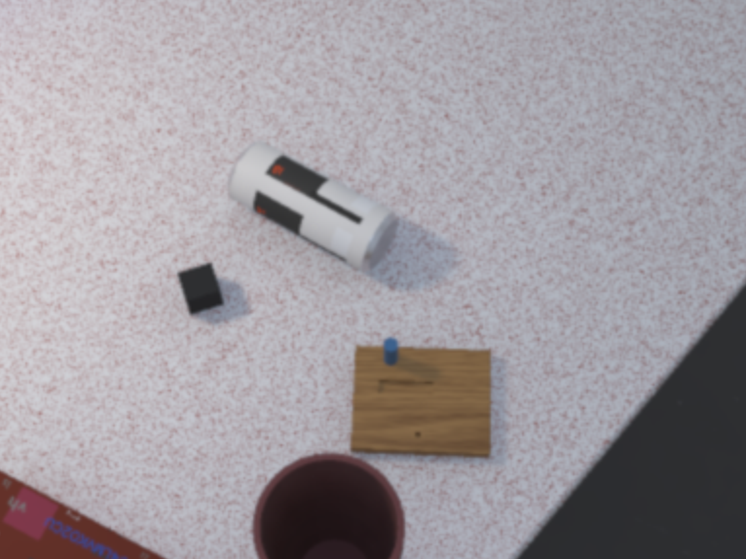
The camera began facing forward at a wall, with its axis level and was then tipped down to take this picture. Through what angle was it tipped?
65 degrees.
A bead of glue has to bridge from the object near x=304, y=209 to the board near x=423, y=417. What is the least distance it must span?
6.0 cm.
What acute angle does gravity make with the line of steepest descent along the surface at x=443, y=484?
90 degrees.
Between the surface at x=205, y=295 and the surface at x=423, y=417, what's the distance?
19.4 cm.
